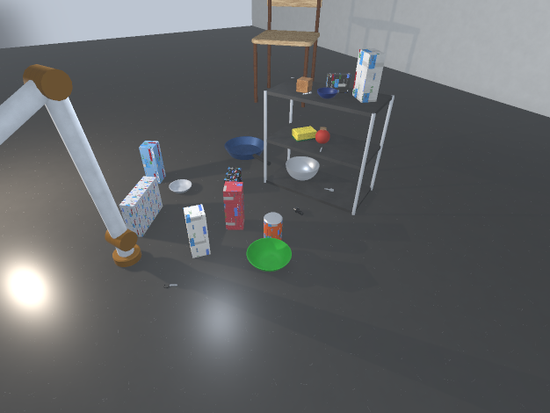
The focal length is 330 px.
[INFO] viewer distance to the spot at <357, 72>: 1.30 m
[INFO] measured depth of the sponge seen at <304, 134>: 1.51 m
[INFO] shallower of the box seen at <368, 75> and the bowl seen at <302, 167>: The box
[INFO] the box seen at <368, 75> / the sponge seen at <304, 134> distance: 0.38 m
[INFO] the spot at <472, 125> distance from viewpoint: 2.30 m
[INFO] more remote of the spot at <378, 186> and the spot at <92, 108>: The spot at <92, 108>
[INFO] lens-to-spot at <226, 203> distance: 1.30 m
